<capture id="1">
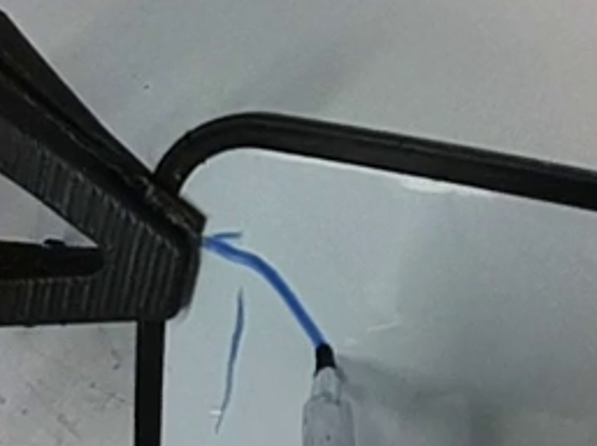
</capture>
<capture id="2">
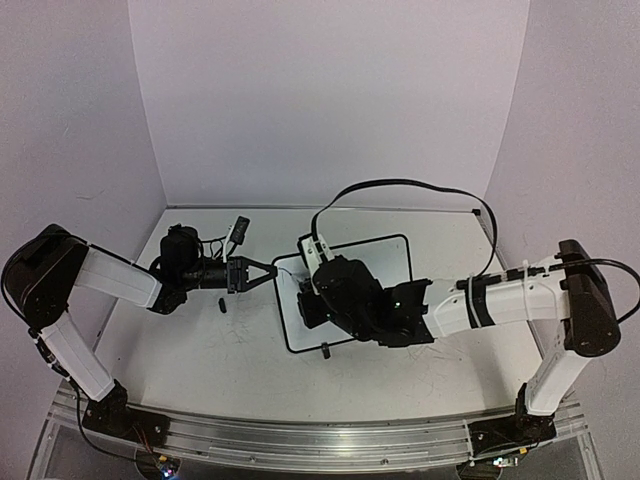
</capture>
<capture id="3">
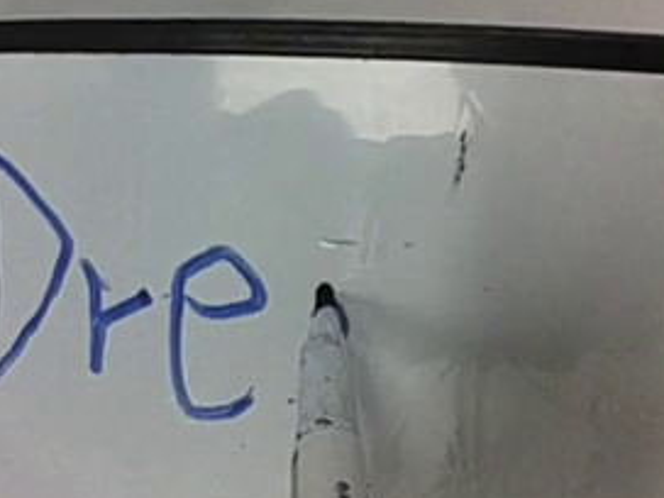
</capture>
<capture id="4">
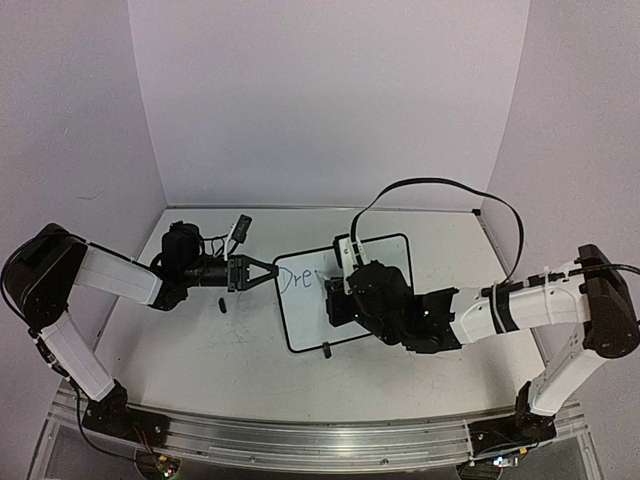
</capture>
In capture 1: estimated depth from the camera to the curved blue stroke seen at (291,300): 0.140 meters
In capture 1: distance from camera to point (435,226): 0.128 meters
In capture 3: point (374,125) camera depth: 0.130 meters
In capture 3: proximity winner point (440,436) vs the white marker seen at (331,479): the white marker seen at (331,479)
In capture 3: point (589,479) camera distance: 0.142 meters
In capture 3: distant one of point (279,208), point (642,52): point (279,208)
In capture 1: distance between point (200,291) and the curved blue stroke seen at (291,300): 0.017 meters
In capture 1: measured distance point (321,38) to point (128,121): 0.124 meters
